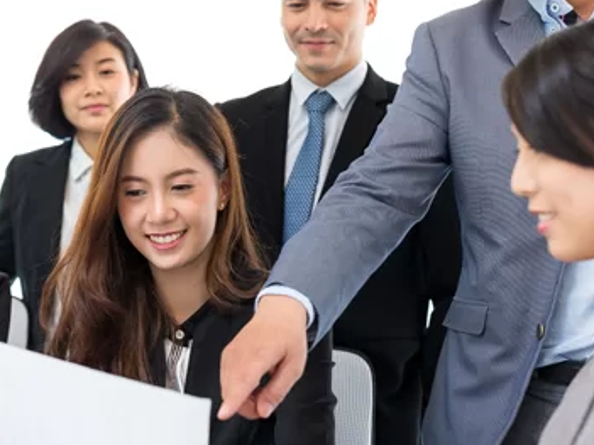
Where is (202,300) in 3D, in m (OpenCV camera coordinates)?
(-0.18, 0.15, 2.30)

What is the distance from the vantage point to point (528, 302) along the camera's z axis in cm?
191

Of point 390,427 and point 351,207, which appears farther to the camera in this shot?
point 390,427

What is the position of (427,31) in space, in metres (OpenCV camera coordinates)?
(0.24, -0.35, 2.16)

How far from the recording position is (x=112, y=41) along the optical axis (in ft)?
11.0

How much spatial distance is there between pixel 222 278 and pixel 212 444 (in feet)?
1.12

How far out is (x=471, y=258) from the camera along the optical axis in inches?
79.9

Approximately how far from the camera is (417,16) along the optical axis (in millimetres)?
4478

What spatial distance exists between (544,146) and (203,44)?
374cm

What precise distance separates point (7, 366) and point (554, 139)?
0.66m

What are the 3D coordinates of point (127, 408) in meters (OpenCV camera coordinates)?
(-0.19, 0.20, 1.29)

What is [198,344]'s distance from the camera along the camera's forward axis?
7.09 ft

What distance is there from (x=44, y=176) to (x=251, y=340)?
5.77 feet

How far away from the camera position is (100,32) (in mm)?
3325

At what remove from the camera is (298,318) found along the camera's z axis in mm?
1702

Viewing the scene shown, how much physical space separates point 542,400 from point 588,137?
0.87 metres

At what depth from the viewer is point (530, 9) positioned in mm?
2060

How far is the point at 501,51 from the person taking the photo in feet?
6.71

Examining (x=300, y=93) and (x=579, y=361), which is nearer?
(x=579, y=361)

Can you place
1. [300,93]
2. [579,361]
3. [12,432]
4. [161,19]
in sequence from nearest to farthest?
[12,432] → [579,361] → [300,93] → [161,19]

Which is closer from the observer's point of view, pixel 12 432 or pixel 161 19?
pixel 12 432

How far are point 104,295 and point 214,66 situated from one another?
269cm

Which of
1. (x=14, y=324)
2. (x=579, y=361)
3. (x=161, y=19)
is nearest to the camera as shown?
(x=579, y=361)
